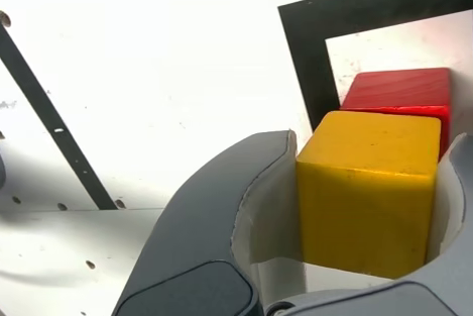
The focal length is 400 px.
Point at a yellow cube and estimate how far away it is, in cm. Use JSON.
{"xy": [366, 166], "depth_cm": 10.7}
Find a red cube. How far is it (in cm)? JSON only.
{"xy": [404, 92], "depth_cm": 15.3}
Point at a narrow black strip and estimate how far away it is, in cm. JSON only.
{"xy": [48, 114], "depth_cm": 26.2}
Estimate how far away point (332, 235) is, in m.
0.12
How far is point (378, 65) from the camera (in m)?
0.18
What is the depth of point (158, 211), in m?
0.28
